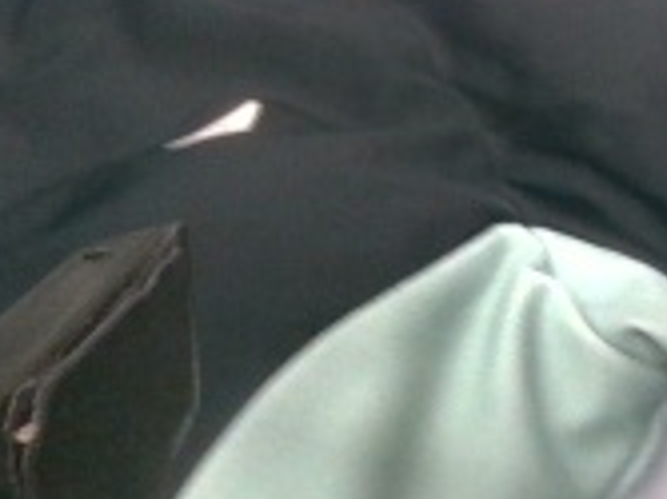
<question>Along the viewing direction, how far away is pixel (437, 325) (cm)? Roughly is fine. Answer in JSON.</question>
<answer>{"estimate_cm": 15}</answer>
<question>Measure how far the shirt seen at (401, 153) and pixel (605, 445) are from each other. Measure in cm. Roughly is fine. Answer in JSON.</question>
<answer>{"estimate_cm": 7}</answer>
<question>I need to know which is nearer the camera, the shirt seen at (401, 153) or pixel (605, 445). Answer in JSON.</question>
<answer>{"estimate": "pixel (605, 445)"}</answer>
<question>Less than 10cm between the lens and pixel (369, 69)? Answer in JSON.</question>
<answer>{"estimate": false}</answer>
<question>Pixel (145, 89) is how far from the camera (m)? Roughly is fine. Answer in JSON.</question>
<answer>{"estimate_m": 0.22}</answer>
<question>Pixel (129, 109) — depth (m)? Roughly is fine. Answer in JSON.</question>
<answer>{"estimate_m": 0.22}</answer>
